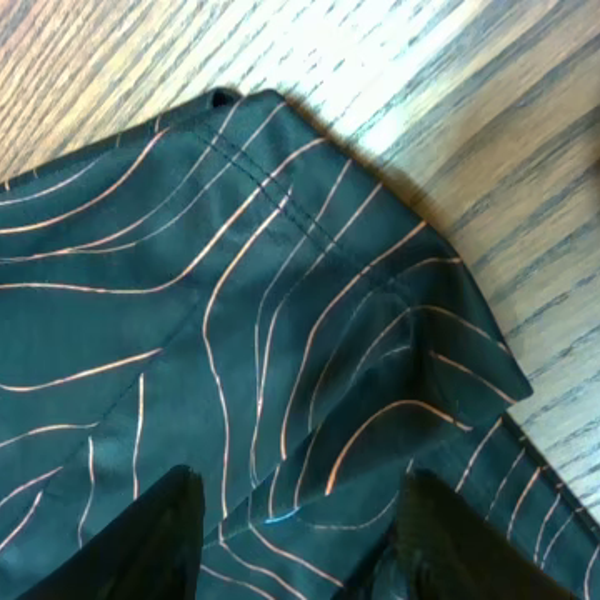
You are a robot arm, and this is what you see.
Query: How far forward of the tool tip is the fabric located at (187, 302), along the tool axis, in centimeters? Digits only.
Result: 6.4
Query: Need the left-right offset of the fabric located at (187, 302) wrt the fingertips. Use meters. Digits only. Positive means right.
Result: -0.031
